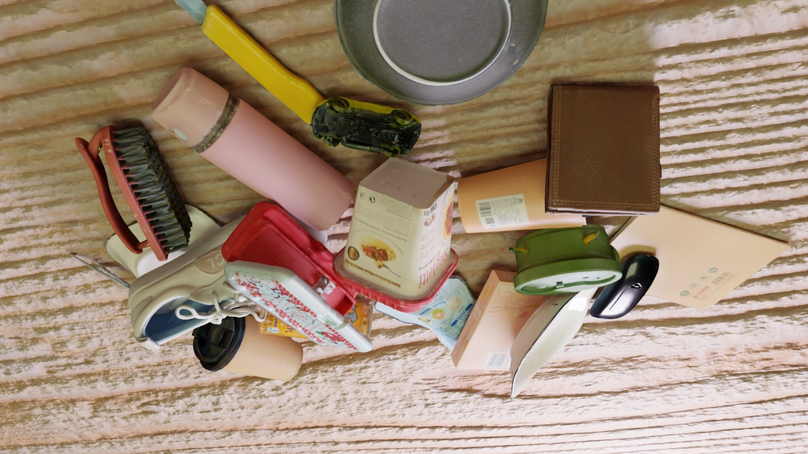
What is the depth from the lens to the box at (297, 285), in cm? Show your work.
Edges: (232, 232), (371, 348)
Real span across the view ≈ 19.1 cm
Span in the image = √((371 − 232)² + (348 − 232)²) = 181 px
Focal length ≈ 580 px
Distance from the camera = focal length × real span ÷ span in the image = 580 × 19.1 ÷ 181 = 61.2 cm
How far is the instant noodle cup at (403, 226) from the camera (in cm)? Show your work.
Edges: (426, 166), (383, 303)
Real span across the view ≈ 15.0 cm
Span in the image = √((426 − 383)² + (303 − 166)²) = 144 px
Distance from the camera = focal length × real span ÷ span in the image = 580 × 15.0 ÷ 144 = 60.4 cm
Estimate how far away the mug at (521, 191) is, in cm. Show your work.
Edges: (462, 225), (584, 217)
Real span across the view ≈ 12.7 cm
Span in the image = √((584 − 462)² + (225 − 217)²) = 122 px
Distance from the camera = focal length × real span ÷ span in the image = 580 × 12.7 ÷ 122 = 60.4 cm
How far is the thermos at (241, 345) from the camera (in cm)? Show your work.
Edges: (193, 339), (302, 354)
Real span across the view ≈ 15.5 cm
Span in the image = √((302 − 193)² + (354 − 339)²) = 110 px
Distance from the camera = focal length × real span ÷ span in the image = 580 × 15.5 ÷ 110 = 81.7 cm
